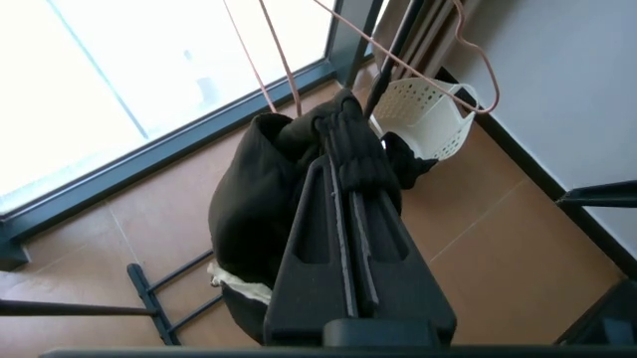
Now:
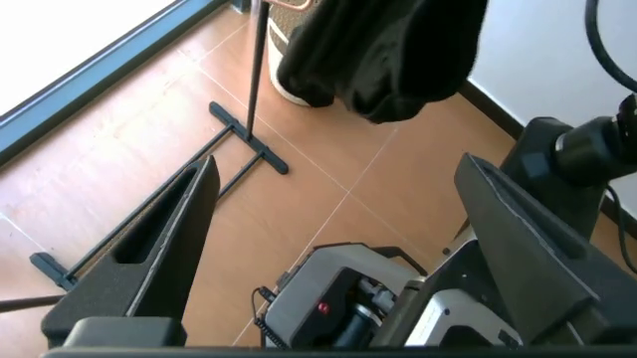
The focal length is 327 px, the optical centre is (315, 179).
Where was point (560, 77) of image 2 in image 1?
out of view
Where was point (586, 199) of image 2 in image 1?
out of view
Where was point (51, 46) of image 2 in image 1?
[190, 99]
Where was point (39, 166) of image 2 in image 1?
[154, 191]
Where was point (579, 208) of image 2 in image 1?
out of view
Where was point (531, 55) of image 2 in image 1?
out of view
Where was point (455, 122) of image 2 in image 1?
[542, 228]
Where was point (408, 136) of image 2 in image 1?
[486, 233]
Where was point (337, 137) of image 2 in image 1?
[411, 219]
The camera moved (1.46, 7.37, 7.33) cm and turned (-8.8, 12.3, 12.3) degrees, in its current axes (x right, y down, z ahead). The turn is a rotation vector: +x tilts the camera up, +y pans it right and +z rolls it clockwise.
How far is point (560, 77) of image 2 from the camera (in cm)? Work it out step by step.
Match in image 1: out of view, so can't triangulate
Estimated depth ≈ 126.9 cm
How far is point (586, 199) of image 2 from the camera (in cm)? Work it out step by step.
Match in image 1: out of view, so can't triangulate
Estimated depth ≈ 47.4 cm
